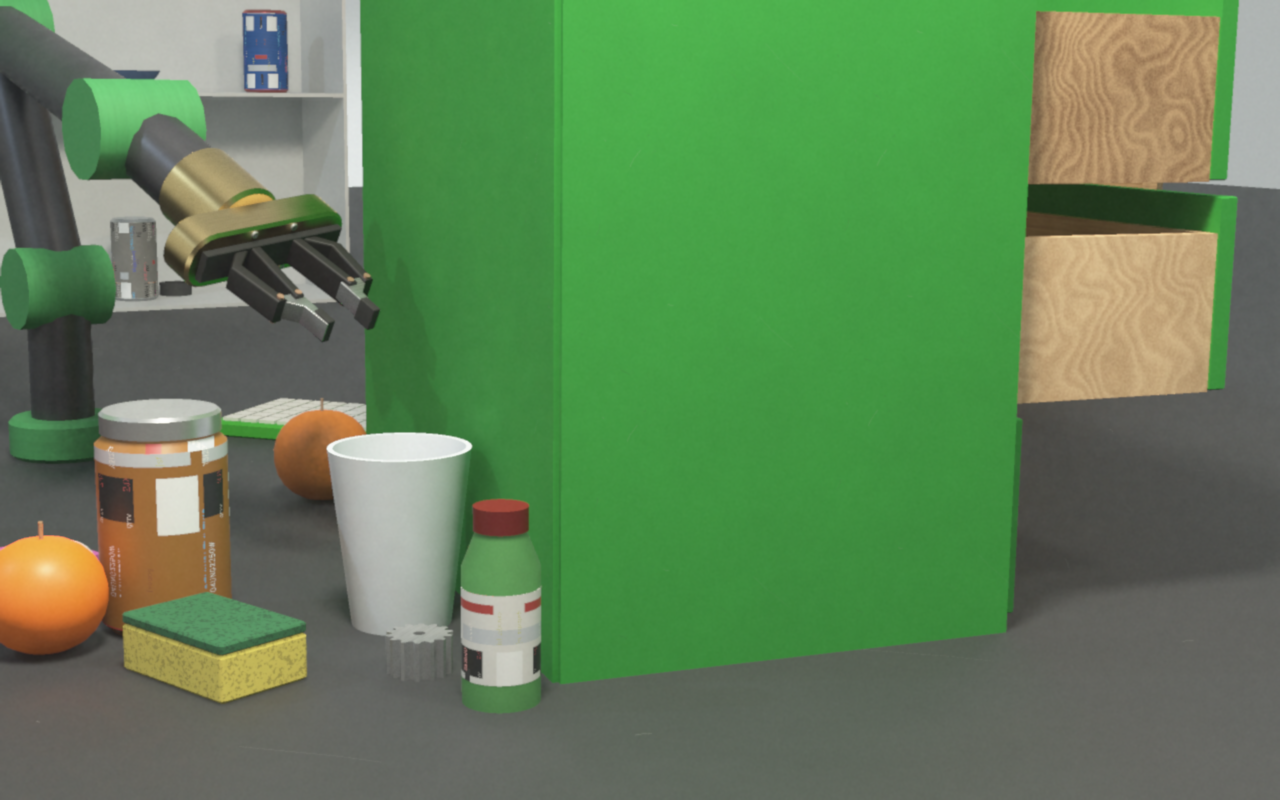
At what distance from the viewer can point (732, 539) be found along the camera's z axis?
102.2 cm

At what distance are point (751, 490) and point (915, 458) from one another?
107 millimetres

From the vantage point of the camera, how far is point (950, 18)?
3.341ft

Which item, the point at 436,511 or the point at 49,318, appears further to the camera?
the point at 49,318

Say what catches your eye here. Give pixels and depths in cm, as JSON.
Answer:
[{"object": "sponge", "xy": [215, 646], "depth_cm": 95.3}, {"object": "jar", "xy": [161, 503], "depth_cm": 104.8}]

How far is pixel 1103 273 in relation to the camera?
1101mm

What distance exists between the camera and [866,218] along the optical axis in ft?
3.345

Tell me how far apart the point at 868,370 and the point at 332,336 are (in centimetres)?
143.0

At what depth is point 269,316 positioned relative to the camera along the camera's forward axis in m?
1.153

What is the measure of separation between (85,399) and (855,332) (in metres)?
0.821

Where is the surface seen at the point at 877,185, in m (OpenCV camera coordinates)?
(0.135, -0.122, 1.019)

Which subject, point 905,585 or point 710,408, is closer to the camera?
point 710,408

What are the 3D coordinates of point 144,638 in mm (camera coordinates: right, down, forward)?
(-275, 133, 995)

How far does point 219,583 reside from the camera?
108.1 centimetres

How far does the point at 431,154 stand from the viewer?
1.179 m

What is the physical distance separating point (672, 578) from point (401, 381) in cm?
35.4

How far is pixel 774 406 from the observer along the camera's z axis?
1.018 meters

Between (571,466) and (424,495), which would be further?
(424,495)
